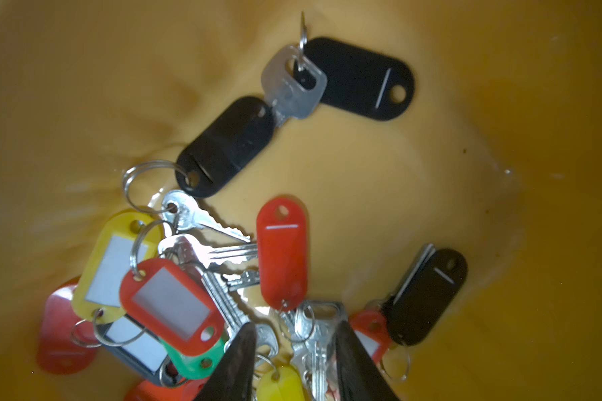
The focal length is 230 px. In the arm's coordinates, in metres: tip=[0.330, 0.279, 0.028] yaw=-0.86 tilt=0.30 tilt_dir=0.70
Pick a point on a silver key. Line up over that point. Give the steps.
Silver key: pixel (315, 336)
Spot straight below the gripper: (297, 310)
Gap right in the image: about 0.010 m
Gap up in the image: about -0.013 m
Image right, in the arm's axes = (cos(yaw), sin(yaw)) = (cos(-0.86), sin(-0.86)) = (0.652, -0.758)
Image up, in the arm's axes = (-sin(yaw), cos(yaw)) = (0.758, 0.652)
Move = gap right * image right + gap up * image up = 0.010 * (0.652, -0.758) + (-0.013) * (0.758, 0.652) = (-0.003, -0.016) m
New position = tip + move = (0.330, 0.279) + (-0.003, -0.016) = (0.327, 0.263) m
Distance to move = sqrt((-0.003)^2 + (-0.016)^2) = 0.016 m
Lined up before the move (within 0.02 m)? 0.016 < 0.02, so yes
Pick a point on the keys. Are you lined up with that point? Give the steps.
Keys: pixel (175, 298)
Spot straight below the gripper: (297, 310)
Gap right in the image: about -0.051 m
Gap up in the image: about 0.011 m
Image right, in the arm's axes = (cos(yaw), sin(yaw)) = (cos(-0.86), sin(-0.86)) = (0.652, -0.758)
Image up, in the arm's axes = (-sin(yaw), cos(yaw)) = (0.758, 0.652)
Move = gap right * image right + gap up * image up = -0.051 * (0.652, -0.758) + 0.011 * (0.758, 0.652) = (-0.025, 0.046) m
New position = tip + move = (0.330, 0.279) + (-0.025, 0.046) = (0.305, 0.325) m
Distance to move = sqrt((-0.025)^2 + 0.046^2) = 0.052 m
Lined up (within 0.02 m)? 0.052 >= 0.02, so no
